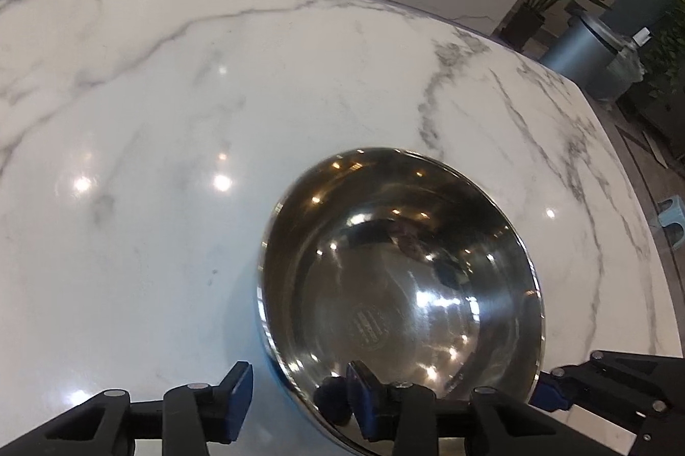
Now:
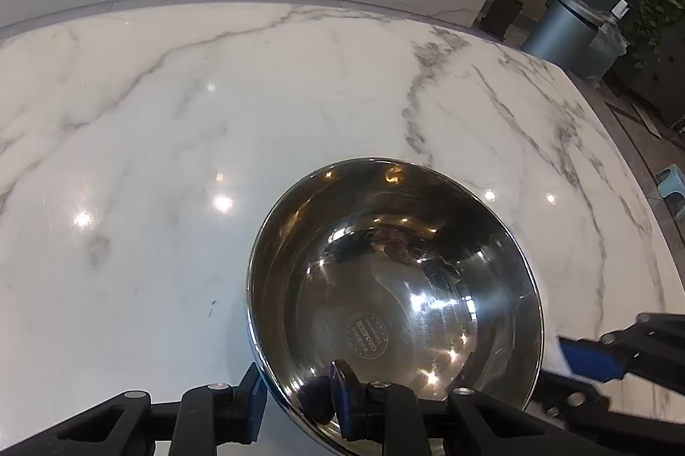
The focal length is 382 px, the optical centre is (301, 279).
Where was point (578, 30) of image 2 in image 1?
[597, 51]
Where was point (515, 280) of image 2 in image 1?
[521, 285]
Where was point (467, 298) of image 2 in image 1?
[471, 299]
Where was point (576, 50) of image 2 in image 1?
[593, 70]
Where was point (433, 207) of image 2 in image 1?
[447, 204]
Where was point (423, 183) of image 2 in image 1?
[440, 178]
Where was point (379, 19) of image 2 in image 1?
[403, 14]
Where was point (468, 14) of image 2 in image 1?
[490, 22]
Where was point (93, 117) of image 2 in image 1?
[110, 77]
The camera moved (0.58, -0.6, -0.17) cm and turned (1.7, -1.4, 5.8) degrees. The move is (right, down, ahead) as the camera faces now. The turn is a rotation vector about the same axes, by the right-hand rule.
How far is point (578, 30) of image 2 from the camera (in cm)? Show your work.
Same point in image 1: (597, 51)
Lens distortion: too large to triangulate
Depth by eye ≈ 102.8 cm
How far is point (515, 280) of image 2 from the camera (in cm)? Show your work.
Same point in image 1: (521, 285)
Lens distortion: too large to triangulate
Depth by eye ≈ 15.7 cm
